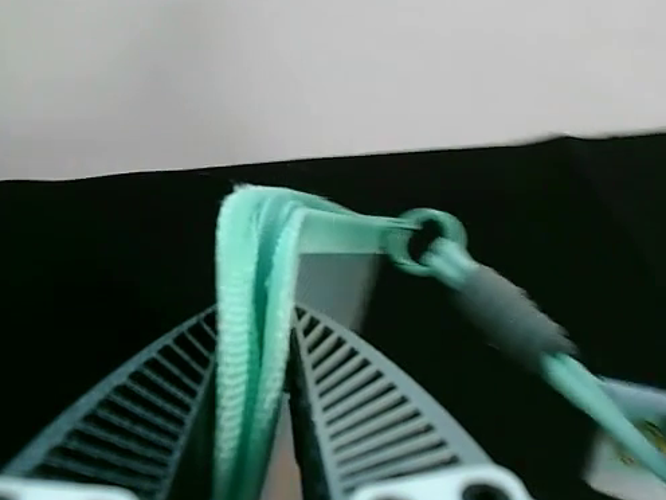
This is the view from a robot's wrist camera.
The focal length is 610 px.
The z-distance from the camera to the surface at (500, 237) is 0.384 m.
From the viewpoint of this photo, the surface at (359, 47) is 0.443 m away.
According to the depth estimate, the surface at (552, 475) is 0.302 m from the camera.
